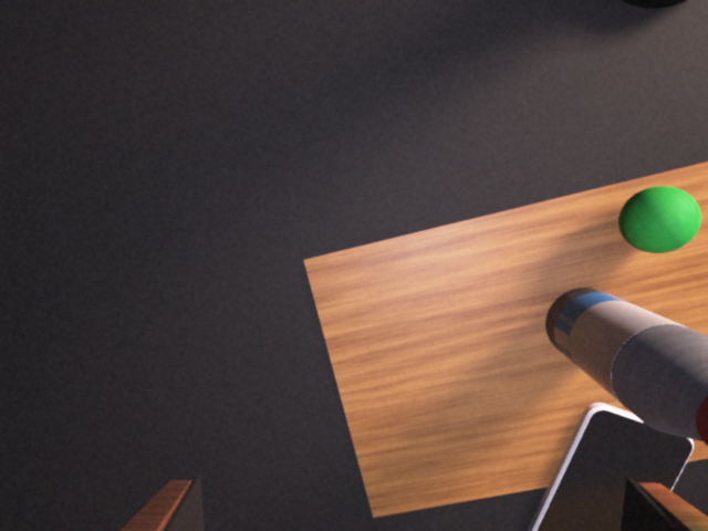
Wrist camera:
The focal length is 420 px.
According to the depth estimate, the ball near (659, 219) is 0.23 m from the camera.
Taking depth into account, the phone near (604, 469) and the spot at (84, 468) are 0.38 m apart.
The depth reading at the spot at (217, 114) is 0.28 m.
